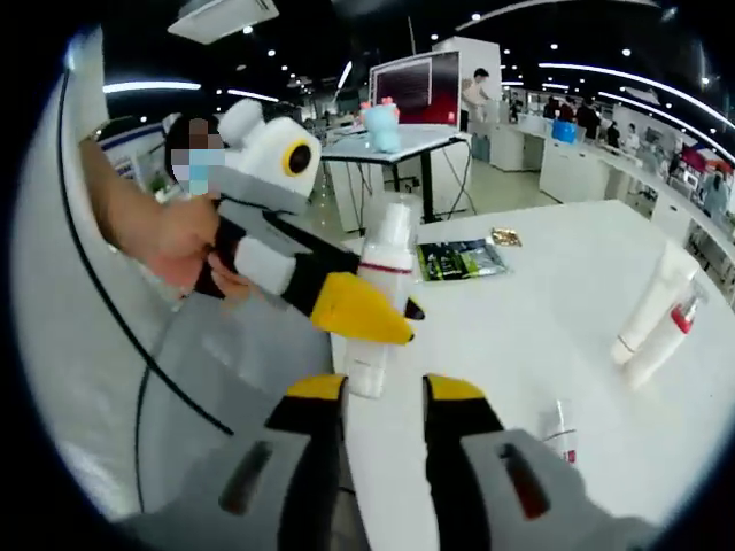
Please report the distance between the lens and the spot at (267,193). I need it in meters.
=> Depth: 0.140 meters.
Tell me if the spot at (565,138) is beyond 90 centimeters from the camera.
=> yes
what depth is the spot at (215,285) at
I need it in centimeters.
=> Close to 15.9 centimeters.
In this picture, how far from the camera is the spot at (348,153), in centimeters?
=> Its depth is about 49.8 centimeters.
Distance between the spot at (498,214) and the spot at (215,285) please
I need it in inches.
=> My estimate is 23.5 inches.
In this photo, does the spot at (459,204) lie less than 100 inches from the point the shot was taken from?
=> yes
